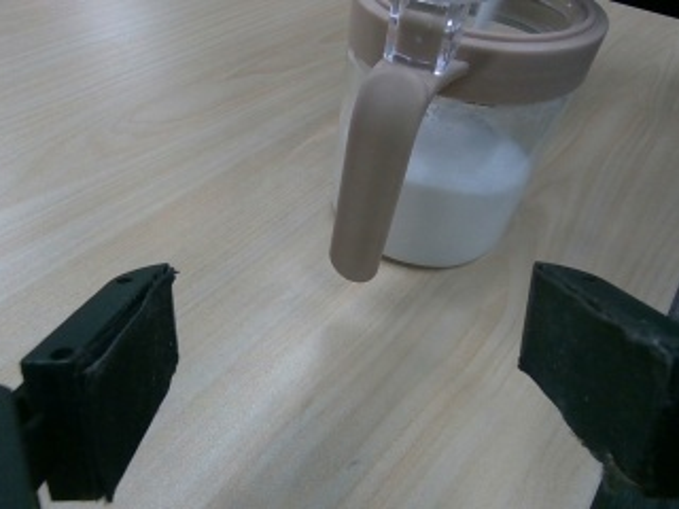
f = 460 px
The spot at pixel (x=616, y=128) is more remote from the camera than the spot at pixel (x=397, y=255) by four inches.
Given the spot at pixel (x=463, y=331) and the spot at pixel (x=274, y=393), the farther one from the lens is the spot at pixel (x=463, y=331).
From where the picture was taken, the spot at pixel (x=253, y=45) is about thirteen inches away.
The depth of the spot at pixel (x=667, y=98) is thirteen inches.
